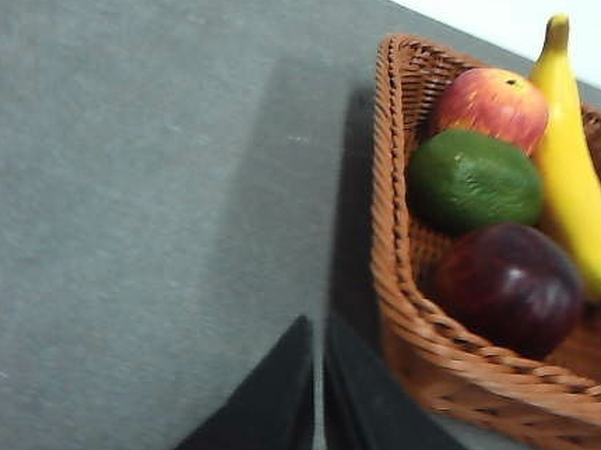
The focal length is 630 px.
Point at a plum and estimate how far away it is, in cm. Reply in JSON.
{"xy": [508, 287], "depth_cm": 26.4}
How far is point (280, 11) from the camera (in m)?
0.56
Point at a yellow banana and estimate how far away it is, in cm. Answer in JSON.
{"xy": [579, 187], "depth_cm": 37.8}
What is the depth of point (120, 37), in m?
0.41
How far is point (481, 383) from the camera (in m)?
0.21
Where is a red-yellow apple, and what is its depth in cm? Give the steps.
Pixel: (491, 105)
Edge pixels: (441, 95), (548, 119)
Span in the image = sqrt((548 - 441)^2 + (119 - 95)^2) = 110 px
Actual span: about 6.6 cm
Depth = focal length * actual span / span in the image = 630 * 6.6 / 110 = 37.8 cm
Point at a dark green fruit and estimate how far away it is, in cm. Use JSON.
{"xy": [474, 178], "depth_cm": 33.1}
